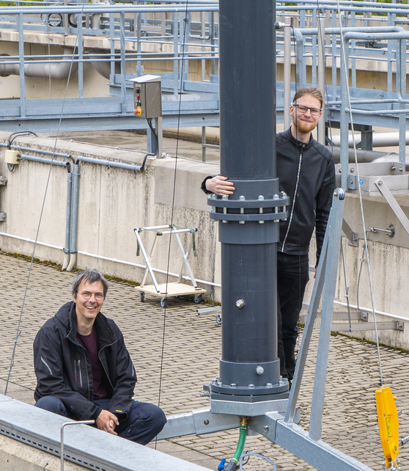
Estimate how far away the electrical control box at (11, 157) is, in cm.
1793.5
